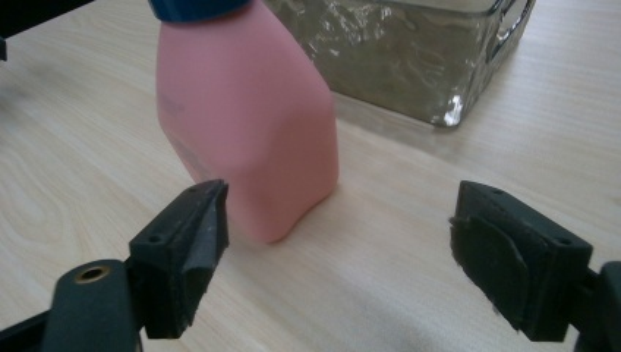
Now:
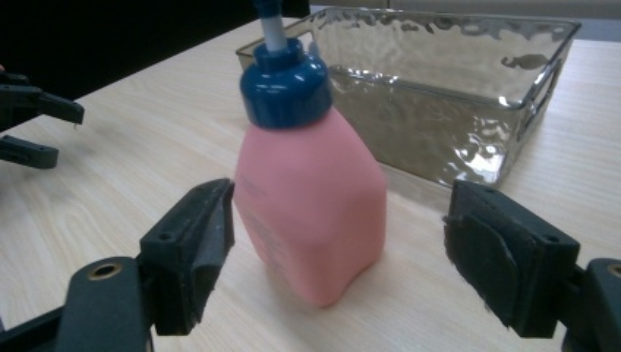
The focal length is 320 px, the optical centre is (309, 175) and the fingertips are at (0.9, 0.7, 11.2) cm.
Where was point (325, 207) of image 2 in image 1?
[255, 124]
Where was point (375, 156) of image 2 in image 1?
[333, 85]
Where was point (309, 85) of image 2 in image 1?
out of view
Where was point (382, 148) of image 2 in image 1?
[343, 78]
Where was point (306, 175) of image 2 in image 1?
[229, 82]
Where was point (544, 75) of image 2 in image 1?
out of view
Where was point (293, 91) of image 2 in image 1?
out of view
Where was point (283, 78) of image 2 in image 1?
out of view
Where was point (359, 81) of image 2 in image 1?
out of view
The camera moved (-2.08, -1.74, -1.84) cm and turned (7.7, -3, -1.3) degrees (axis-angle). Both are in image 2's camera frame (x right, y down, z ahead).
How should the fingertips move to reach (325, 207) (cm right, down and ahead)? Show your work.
Same point in image 1: (255, 124)
Lens distortion: small
Corrected for the turn = (255, 124) rotated by (-7.7, 3, 1.3) degrees = (273, 167)
Shift in x = 273 - 325 = -52 px
Pixels from centre = 273 - 309 = -36 px
Depth = (focal length * move right - pixels from centre * move ahead) / shift = (320 * (-2.08) - (-36) * (-1.84)) / (-52) = (-665.6 - 66.24) / (-52) = -731.84 / (-52) = 14.1 cm
Right of the camera = (x - centre x) * depth / focal length = (325 - 309) * 14.1 / 320 = 0.7 cm
Down from the camera = (y - centre y) * depth / focal length = (207 - 175) * 14.1 / 320 = 1.4 cm
From the fingertips = (right, down, depth) - fingertips = (0.7, 1.4, 14.1) - (0.9, 0.7, 11.2) = (-0.2, 0.7, 2.9) cm
Would closing now pinch that exact spot? no
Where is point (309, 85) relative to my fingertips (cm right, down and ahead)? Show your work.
Same point in image 1: out of view, so can't triangulate
Depth ~ 12.3 cm
Right of the camera = (x - centre x) * depth / focal length = (309 - 309) * 12.3 / 320 = 0.0 cm
Down from the camera = (y - centre y) * depth / focal length = (85 - 175) * 12.3 / 320 = -3.5 cm
From the fingertips = (right, down, depth) - fingertips = (0.0, -3.5, 12.3) - (0.9, 0.7, 11.2) = (-0.9, -4.2, 1.1) cm
Would closing now pinch that exact spot? no
